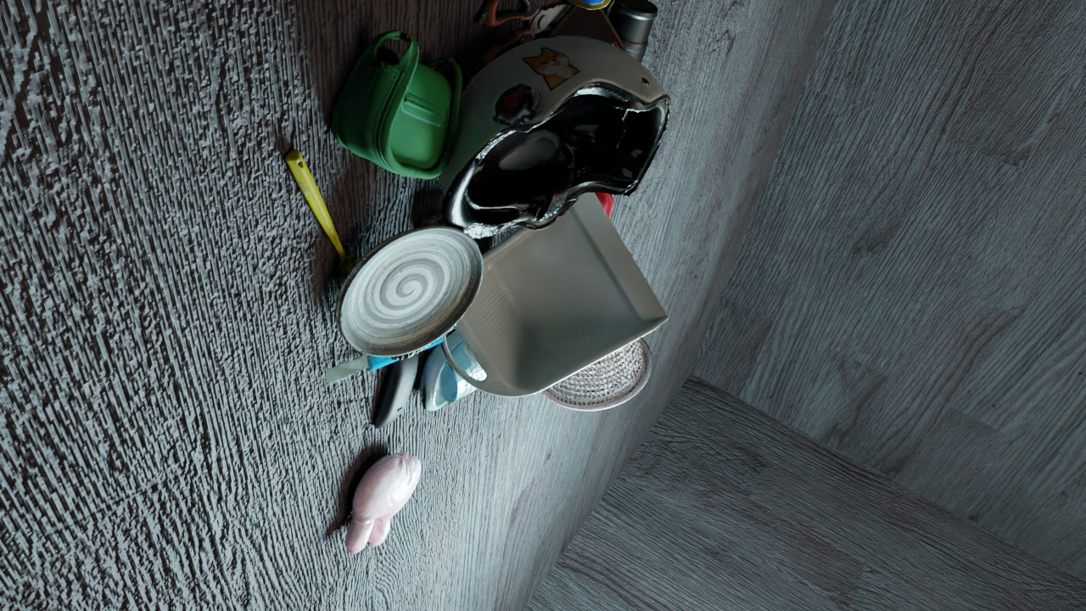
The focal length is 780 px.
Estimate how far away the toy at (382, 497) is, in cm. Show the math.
Edge pixels: (407, 453), (348, 551)
True size ≈ 16.6 cm
Apparent size = √((407 − 348)² + (551 − 453)²) = 114 px
Depth = focal length × true size / apparent size = 780 × 16.6 / 114 = 113.6 cm
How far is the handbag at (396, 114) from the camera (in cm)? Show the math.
Edge pixels: (414, 39), (357, 155)
True size ≈ 12.0 cm
Apparent size = √((414 − 357)² + (155 − 39)²) = 129 px
Depth = focal length × true size / apparent size = 780 × 12.0 / 129 = 72.6 cm
